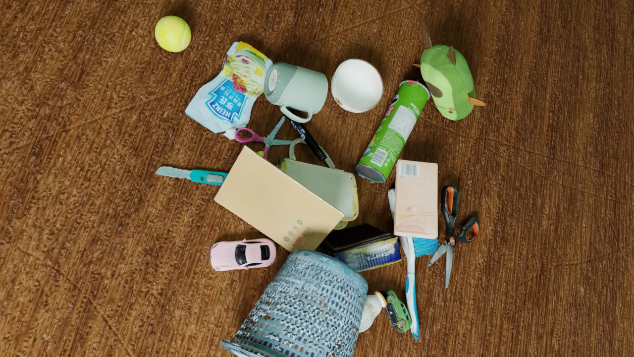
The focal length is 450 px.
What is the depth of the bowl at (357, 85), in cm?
96.5
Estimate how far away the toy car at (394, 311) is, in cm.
90.9
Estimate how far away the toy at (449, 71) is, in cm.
98.2
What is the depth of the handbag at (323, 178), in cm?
90.1
